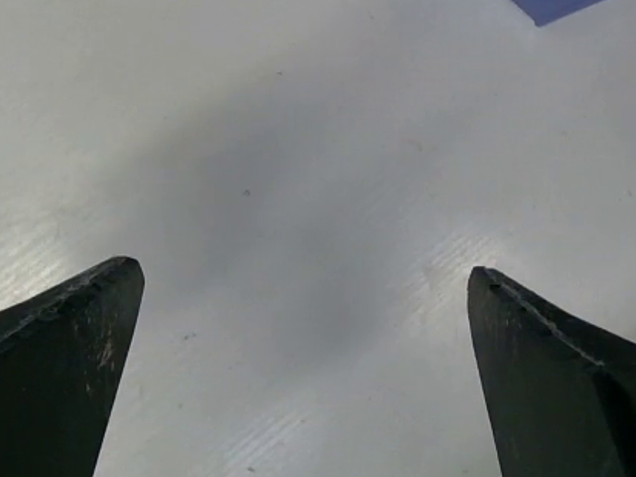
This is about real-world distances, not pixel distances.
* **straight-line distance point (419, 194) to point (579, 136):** 115 mm.
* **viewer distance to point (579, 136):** 368 mm.
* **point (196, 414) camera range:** 308 mm.
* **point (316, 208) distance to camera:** 321 mm.
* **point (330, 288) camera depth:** 325 mm.
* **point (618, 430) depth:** 74 mm.
